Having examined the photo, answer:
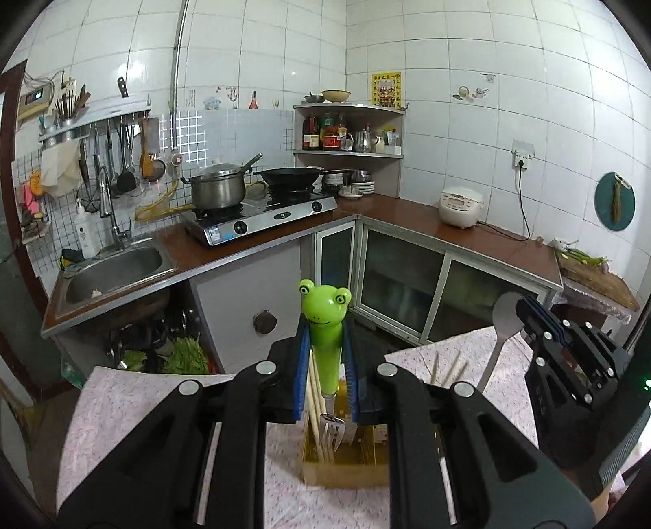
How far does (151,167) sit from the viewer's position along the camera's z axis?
91.0 centimetres

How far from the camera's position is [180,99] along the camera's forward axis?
0.92 meters

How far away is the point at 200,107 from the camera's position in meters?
1.03

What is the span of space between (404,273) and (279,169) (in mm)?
892

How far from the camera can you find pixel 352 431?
283mm

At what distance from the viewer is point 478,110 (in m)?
1.12

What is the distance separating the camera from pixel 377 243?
1.35m

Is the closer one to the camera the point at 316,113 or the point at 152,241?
the point at 152,241

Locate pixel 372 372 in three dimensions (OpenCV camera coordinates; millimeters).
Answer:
(16, 39, 79)

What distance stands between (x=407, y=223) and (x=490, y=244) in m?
0.44

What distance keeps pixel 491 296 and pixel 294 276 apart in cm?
97.1

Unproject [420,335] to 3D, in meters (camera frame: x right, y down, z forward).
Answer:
(0.540, 0.432, 1.314)

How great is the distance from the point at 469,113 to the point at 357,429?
1672 mm

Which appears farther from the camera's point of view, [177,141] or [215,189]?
[177,141]

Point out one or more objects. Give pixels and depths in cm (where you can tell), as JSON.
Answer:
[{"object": "flowered tablecloth", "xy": [122, 407]}, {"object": "metal spoon", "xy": [503, 322], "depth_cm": 17.8}, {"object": "yellow utensil holder", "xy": [342, 468], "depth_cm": 18.9}, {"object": "green frog-handled fork", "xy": [324, 326], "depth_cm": 10.9}]

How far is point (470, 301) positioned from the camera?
1.06 m

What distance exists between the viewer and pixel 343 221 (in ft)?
4.21
